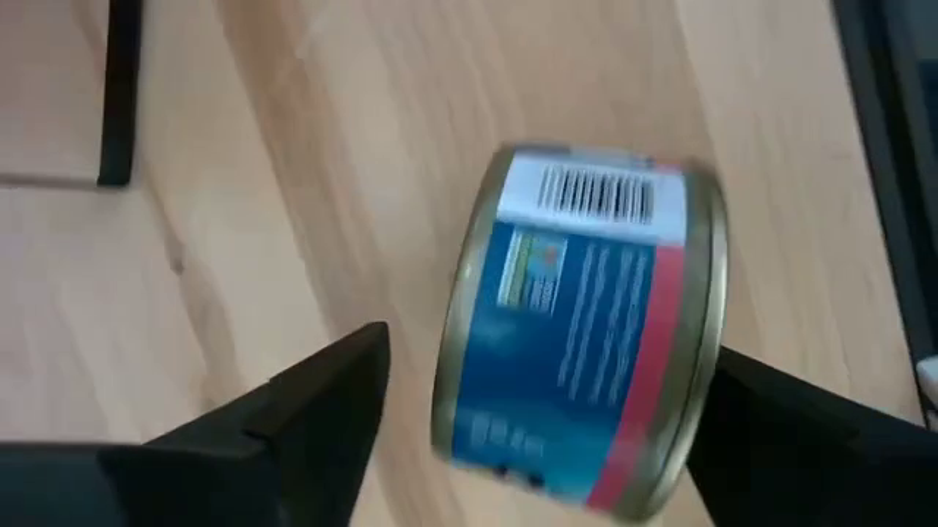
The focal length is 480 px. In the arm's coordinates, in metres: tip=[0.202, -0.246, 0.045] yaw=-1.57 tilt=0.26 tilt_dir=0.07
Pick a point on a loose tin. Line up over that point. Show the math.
Loose tin: at (578, 330)
Where the gripper would land: (517, 351)
Offset right in the picture ≈ 0.006 m
Offset up in the picture ≈ 0.014 m
Picture right, in the arm's axes = (cos(yaw), sin(yaw)) = (cos(-1.57), sin(-1.57)) = (0.001, -1.000)
Picture up, in the arm's axes = (-sin(yaw), cos(yaw)) = (1.000, 0.001)
Move = offset right × picture right + offset up × picture up = 0.006 × (0.001, -1.000) + 0.014 × (1.000, 0.001) = (0.014, -0.006) m
New position = tip + move = (0.202, -0.246) + (0.014, -0.006) = (0.216, -0.252) m
Length of the move = √(0.014² + (-0.006)²) = 0.015 m
Already lined up (within 0.02 m)? 0.015 < 0.02, so yes
